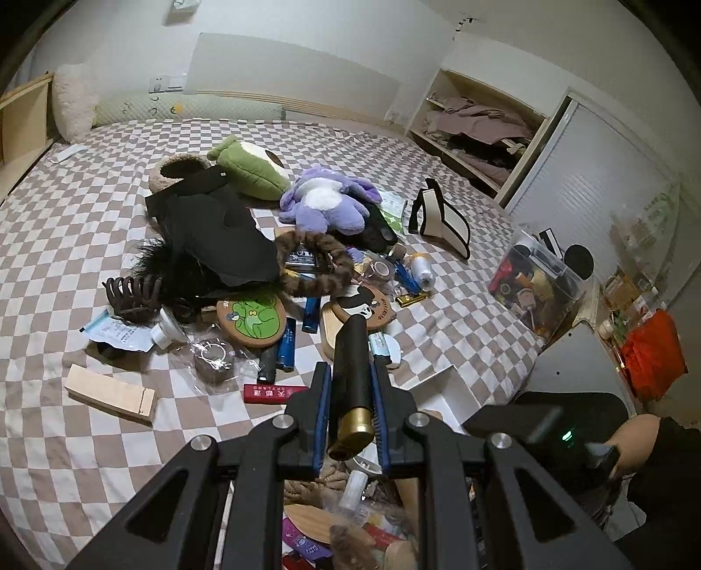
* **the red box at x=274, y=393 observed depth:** 0.287 metres
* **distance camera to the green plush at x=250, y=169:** 0.467 metres
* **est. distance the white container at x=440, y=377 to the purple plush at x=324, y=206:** 0.370 metres
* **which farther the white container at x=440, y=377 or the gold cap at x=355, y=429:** the white container
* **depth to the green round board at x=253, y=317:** 0.328 metres
